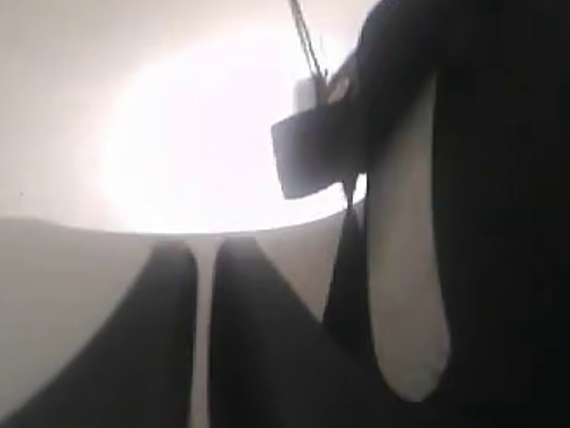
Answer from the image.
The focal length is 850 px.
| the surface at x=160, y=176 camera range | 54.7 cm. |
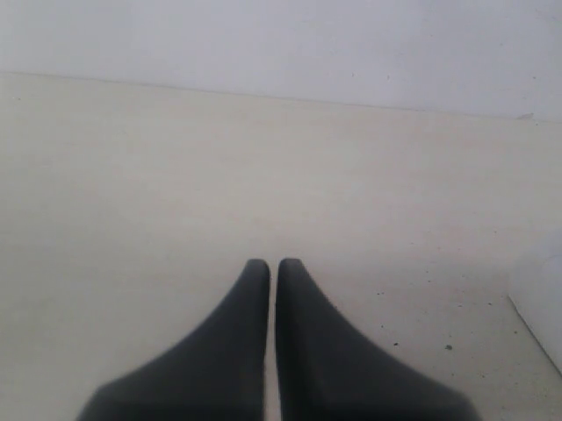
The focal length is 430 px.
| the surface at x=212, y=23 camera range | 63.6 cm. |
